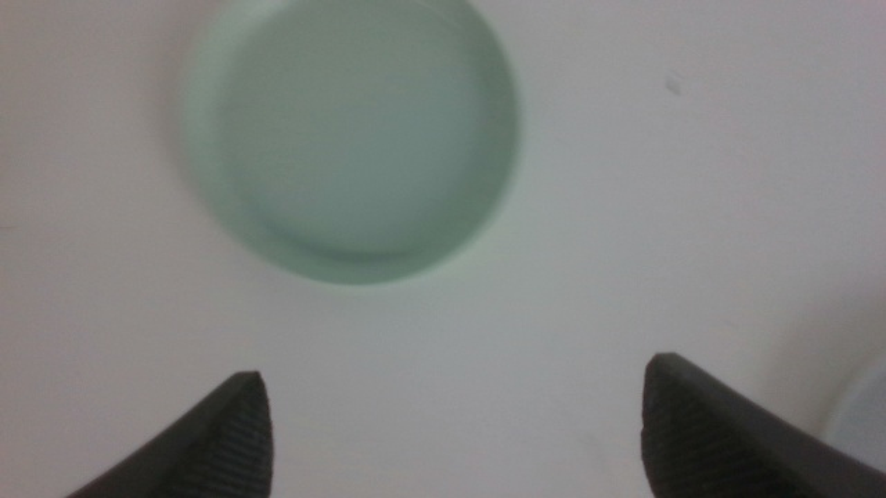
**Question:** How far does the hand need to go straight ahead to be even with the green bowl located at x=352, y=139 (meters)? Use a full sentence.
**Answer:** Along the gripper's pointing direction, the green bowl located at x=352, y=139 lies ahead of the fingertips by 0.261 m.

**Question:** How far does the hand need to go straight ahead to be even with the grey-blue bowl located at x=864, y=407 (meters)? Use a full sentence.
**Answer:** Along the gripper's pointing direction, the grey-blue bowl located at x=864, y=407 lies ahead of the fingertips by 0.181 m.

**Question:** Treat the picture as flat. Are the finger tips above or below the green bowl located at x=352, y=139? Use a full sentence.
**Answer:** The finger tips appear below the green bowl located at x=352, y=139 in the picture.

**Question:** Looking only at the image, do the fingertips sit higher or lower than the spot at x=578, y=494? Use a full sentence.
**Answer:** In the image, the fingertips appear higher than the spot at x=578, y=494.

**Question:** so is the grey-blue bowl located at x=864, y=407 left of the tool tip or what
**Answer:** no

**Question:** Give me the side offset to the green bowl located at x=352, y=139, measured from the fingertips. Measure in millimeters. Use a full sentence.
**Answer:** Laterally, the green bowl located at x=352, y=139 lies away from the gripper tips by 56 mm left.

